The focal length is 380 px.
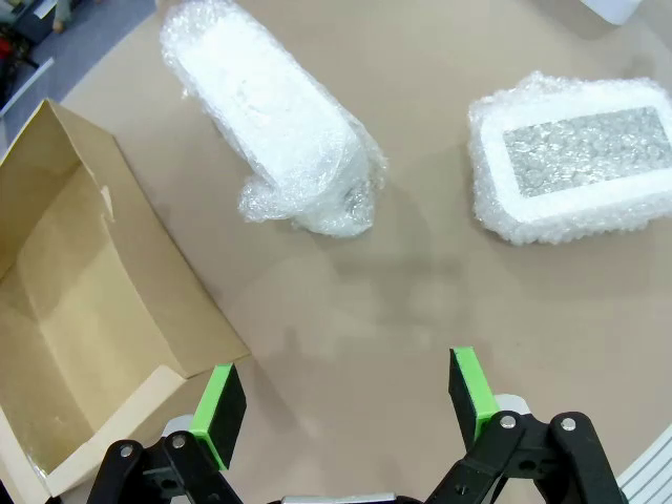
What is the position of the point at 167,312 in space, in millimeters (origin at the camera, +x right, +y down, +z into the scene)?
(-94, 30, 194)

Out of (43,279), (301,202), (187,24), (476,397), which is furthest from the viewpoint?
(43,279)

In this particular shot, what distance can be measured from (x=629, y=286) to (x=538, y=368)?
0.092 metres

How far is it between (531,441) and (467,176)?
0.631ft

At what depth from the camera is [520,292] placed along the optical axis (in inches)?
9.11

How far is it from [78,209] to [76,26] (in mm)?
2275

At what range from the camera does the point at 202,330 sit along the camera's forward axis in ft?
0.714

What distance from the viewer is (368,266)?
24.9 centimetres

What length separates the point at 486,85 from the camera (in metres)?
0.248

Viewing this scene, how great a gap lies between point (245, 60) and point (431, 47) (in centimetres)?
14.8

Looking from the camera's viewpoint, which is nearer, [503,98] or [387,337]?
[503,98]

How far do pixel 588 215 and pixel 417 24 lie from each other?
0.650ft

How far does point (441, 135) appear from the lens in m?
0.250

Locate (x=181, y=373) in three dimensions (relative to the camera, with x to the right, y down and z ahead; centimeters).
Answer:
(-7.7, 5.6, 17.1)

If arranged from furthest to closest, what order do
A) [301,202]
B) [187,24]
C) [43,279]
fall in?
[43,279] > [187,24] > [301,202]

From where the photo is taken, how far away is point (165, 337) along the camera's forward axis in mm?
177

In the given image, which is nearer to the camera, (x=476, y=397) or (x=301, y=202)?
(x=476, y=397)

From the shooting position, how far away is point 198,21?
0.201 meters

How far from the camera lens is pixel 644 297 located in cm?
21.4

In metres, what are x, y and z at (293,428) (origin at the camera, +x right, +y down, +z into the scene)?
(-0.032, 0.118, 0.246)

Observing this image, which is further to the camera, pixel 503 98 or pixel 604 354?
pixel 604 354

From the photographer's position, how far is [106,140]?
276 mm

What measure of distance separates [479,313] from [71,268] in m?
0.340
